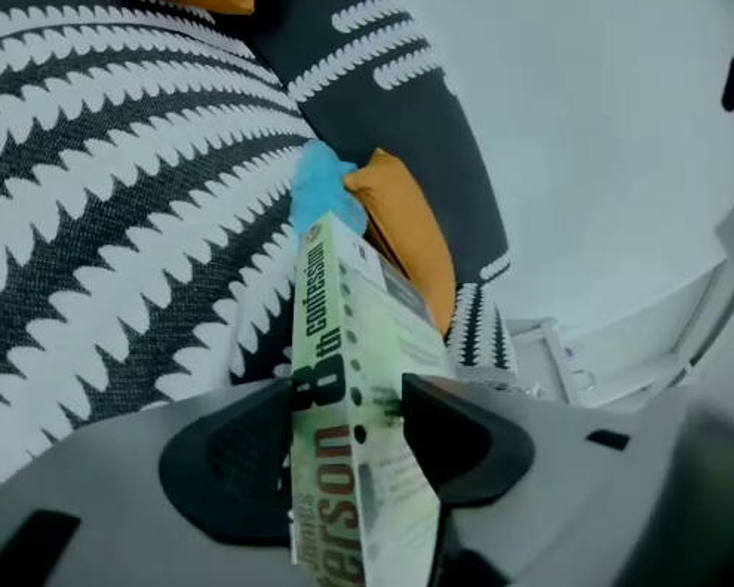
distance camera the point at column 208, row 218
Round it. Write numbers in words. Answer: Thirteen centimetres
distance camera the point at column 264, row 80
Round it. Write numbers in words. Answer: Twenty-five centimetres
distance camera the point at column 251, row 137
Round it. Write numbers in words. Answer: Nineteen centimetres
